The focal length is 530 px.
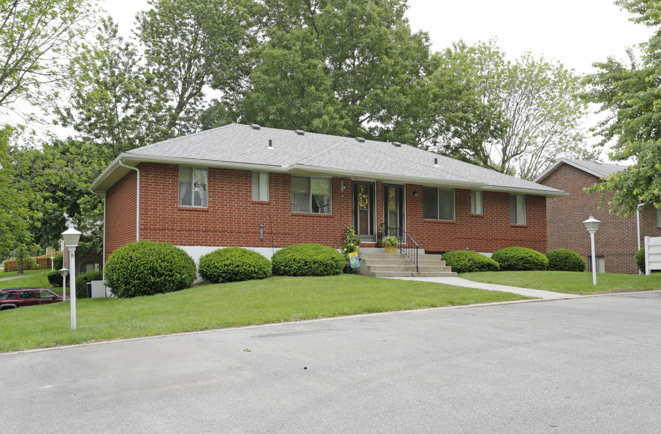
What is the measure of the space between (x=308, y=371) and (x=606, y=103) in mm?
18469

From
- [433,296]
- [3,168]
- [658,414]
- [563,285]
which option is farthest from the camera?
[3,168]

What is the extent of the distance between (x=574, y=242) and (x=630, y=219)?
3.04 meters

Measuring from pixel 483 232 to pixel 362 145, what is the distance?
628 centimetres

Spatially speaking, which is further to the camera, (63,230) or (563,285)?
(63,230)

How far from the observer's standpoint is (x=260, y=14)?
3678 centimetres

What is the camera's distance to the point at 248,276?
53.0 feet

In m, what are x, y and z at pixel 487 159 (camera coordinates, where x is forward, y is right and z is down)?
(38.41, 11.27, -4.15)

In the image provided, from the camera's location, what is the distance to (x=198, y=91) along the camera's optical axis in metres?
35.3

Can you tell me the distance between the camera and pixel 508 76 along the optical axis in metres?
37.2

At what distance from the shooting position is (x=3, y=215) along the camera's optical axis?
61.8 ft

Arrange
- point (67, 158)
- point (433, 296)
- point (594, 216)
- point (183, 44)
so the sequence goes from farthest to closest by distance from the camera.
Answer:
point (183, 44) > point (594, 216) > point (67, 158) > point (433, 296)

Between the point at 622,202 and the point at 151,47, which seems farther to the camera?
the point at 151,47

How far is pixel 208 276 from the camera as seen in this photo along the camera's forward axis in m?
16.0

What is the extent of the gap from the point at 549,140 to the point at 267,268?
96.5 feet

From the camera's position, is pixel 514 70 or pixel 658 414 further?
pixel 514 70

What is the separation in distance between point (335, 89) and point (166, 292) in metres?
22.7

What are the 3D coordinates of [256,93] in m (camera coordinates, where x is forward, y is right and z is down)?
(30.89, -4.31, -7.14)

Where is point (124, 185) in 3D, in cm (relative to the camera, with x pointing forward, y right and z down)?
(1873, -723, -111)

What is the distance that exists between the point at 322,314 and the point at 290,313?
2.12 feet

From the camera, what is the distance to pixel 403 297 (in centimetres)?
1255

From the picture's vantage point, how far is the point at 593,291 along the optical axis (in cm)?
1446

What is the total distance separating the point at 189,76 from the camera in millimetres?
34812
